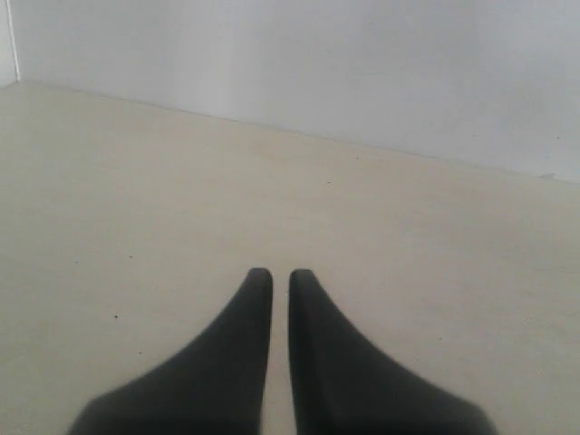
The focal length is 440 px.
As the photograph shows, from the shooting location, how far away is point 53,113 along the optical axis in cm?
60.0

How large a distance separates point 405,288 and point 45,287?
299 mm

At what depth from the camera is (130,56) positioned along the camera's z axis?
0.638m

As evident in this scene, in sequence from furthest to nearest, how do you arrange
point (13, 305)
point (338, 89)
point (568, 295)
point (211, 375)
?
point (338, 89), point (568, 295), point (13, 305), point (211, 375)

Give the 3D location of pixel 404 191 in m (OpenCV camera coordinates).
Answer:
(0.147, -0.007, 0.565)

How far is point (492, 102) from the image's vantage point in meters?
0.625

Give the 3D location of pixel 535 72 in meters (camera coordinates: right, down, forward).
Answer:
(0.326, -0.166, 0.596)

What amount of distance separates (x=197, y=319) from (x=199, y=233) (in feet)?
0.351

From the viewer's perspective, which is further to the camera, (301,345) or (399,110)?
(399,110)

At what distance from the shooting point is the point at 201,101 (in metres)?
0.666

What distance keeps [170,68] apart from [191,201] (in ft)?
0.863

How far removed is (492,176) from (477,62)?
161mm

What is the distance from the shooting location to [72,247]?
1.271ft

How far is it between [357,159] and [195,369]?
0.575m

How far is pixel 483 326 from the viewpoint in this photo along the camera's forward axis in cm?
38.0

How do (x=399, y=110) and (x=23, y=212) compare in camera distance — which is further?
(x=399, y=110)

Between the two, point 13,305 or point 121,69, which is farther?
point 121,69

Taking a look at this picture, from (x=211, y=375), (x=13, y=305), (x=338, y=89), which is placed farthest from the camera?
(x=338, y=89)

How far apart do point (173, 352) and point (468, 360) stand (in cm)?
22.2

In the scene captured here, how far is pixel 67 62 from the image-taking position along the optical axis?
0.653 m

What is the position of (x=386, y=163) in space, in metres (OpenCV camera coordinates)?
(0.138, -0.048, 0.627)

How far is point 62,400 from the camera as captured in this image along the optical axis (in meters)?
0.273

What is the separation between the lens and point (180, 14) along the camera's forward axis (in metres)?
0.599
